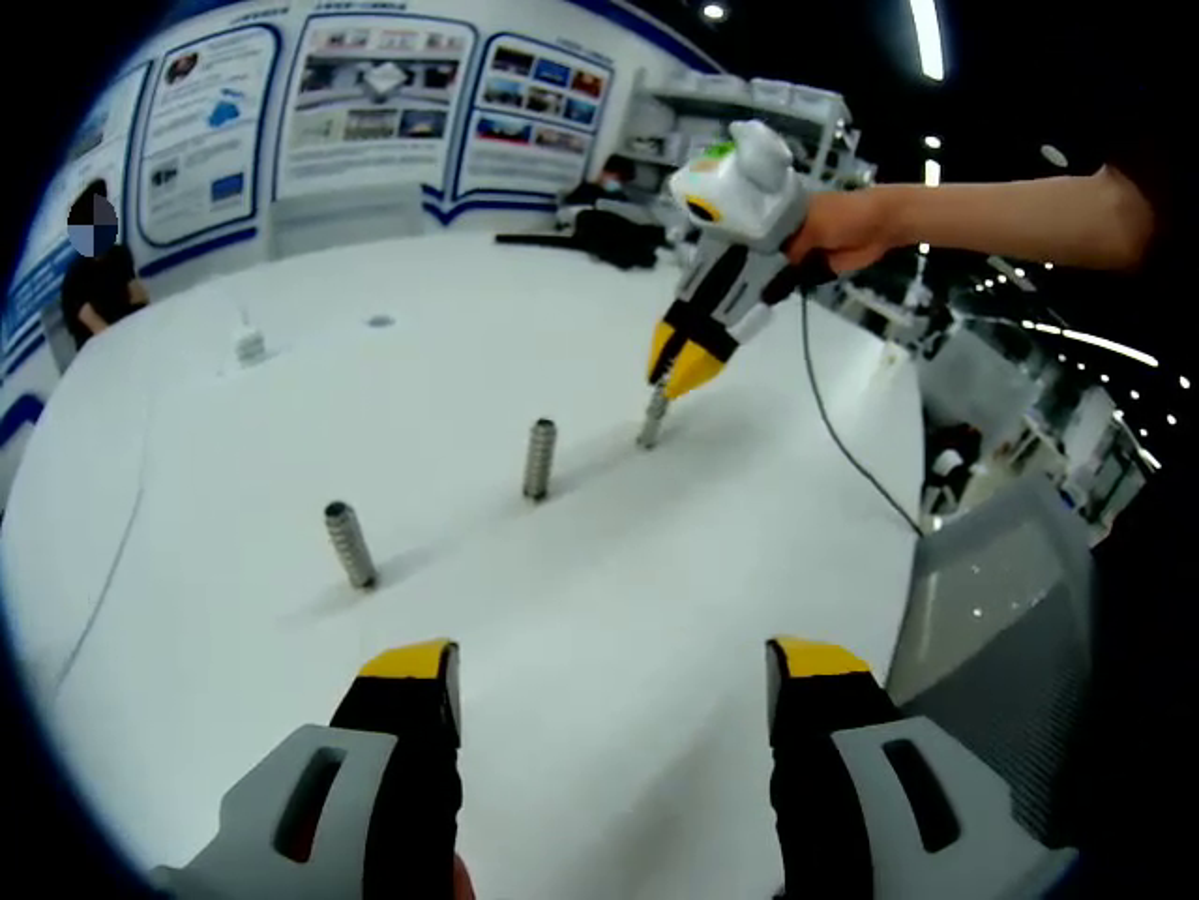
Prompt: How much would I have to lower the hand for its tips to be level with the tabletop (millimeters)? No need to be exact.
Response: The tips are 73mm up.

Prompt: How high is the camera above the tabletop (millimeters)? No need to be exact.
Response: The camera is at 188mm.

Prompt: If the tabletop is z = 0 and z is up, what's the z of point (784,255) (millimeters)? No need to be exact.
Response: It's 180mm up.

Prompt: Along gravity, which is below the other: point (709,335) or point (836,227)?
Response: It's point (709,335).

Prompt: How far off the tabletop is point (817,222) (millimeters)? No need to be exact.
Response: It's 213mm up.

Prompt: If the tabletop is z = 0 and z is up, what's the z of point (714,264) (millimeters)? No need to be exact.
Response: Its height is 152mm.

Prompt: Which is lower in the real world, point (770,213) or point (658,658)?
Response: Point (658,658) is lower.

